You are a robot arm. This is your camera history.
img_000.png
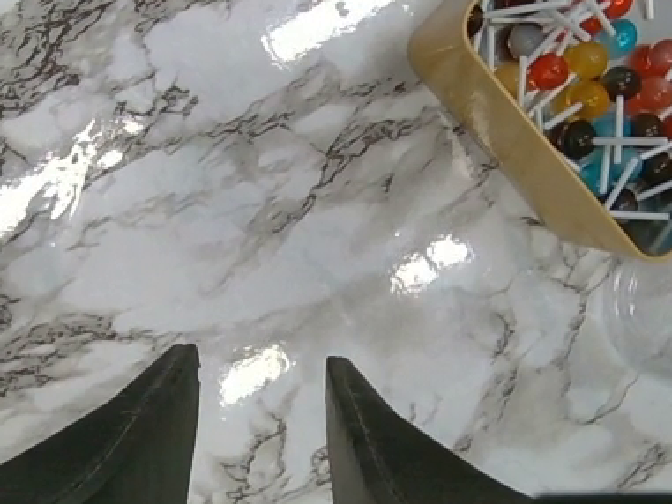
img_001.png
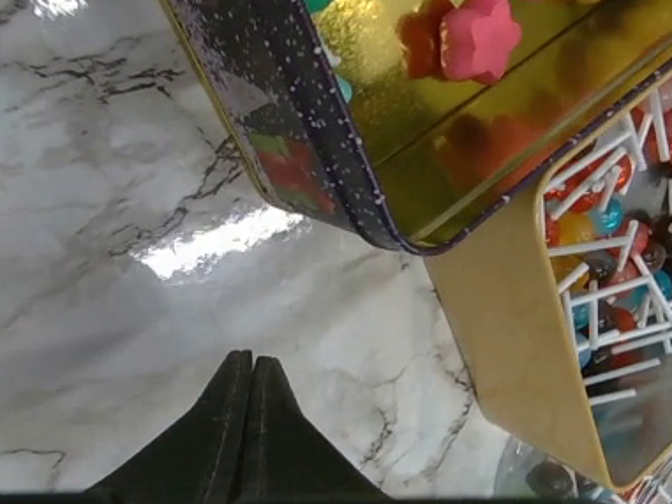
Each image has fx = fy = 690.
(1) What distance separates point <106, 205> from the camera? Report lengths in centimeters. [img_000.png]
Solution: I'd say 25 cm.
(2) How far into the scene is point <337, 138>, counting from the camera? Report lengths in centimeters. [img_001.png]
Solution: 13 cm or so.
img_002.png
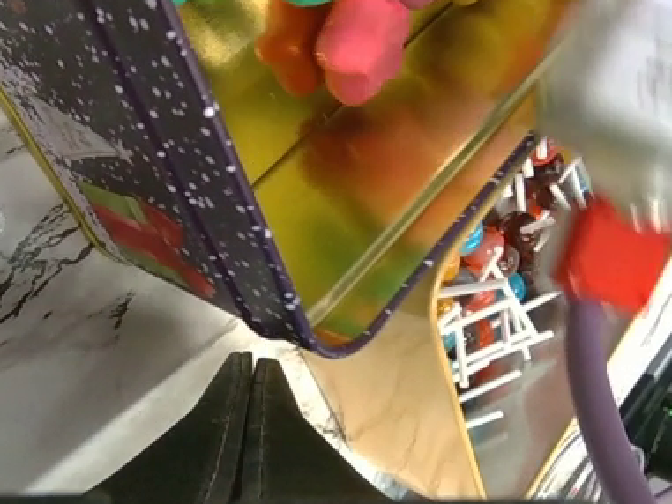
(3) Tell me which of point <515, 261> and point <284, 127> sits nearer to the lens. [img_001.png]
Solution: Should be point <284, 127>.
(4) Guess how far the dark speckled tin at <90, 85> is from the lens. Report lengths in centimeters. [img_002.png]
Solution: It's 8 cm away.
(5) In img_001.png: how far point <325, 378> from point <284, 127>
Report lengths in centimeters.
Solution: Estimated: 9 cm.
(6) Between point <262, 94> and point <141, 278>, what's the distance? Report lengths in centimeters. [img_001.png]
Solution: It comes to 6 cm.
